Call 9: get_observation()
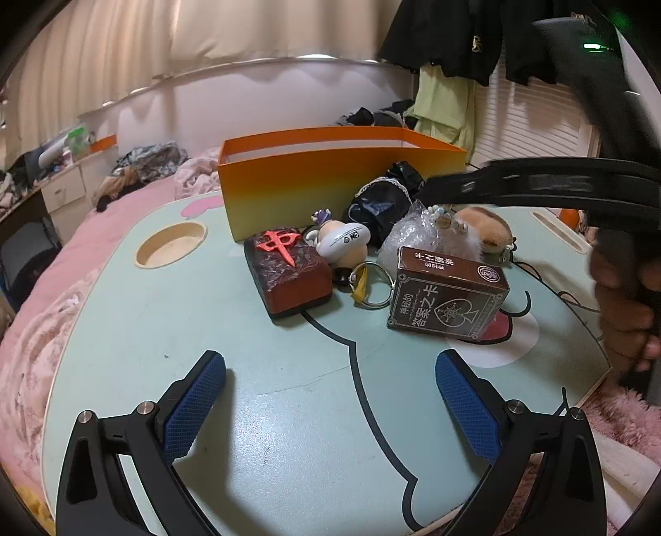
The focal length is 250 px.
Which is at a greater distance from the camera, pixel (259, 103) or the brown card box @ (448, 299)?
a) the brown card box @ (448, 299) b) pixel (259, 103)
b)

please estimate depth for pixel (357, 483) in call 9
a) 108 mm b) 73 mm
b)

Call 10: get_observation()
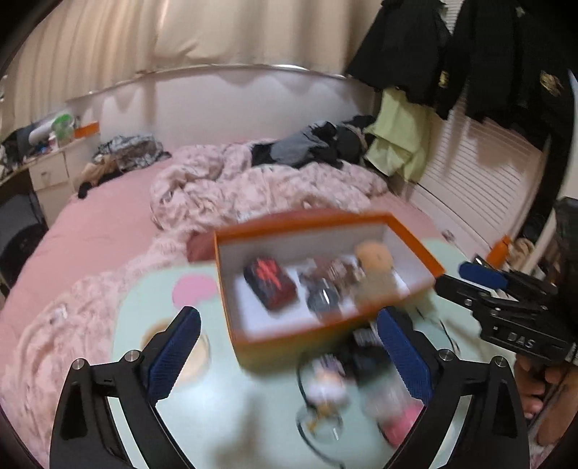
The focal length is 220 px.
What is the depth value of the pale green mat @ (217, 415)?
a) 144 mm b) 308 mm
a)

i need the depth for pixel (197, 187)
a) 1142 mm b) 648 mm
b)

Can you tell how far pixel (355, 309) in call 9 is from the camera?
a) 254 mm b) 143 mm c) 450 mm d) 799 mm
b)

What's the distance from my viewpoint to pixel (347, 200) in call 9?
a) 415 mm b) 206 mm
b)

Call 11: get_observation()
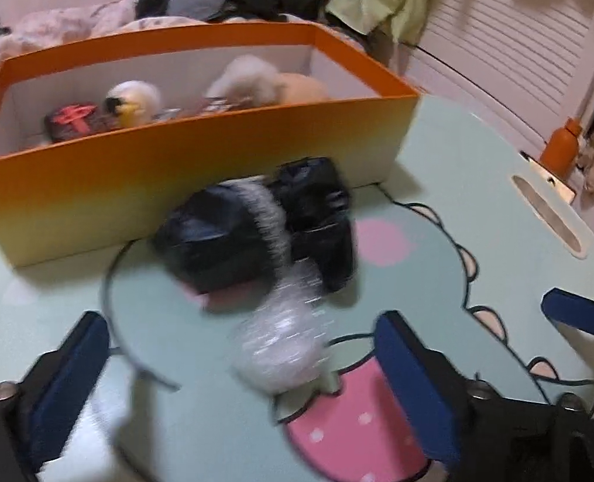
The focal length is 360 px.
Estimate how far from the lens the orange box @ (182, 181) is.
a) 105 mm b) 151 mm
b)

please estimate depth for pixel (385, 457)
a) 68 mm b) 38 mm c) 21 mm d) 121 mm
d)

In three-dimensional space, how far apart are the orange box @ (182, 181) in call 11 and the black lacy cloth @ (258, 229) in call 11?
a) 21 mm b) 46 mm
b)

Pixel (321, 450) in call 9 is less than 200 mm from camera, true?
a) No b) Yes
b)

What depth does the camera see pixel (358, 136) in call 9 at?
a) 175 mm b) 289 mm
b)

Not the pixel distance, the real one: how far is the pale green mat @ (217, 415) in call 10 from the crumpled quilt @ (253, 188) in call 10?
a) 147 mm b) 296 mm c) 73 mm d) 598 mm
d)

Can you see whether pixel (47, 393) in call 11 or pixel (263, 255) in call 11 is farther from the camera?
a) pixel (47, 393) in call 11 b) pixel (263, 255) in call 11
b)

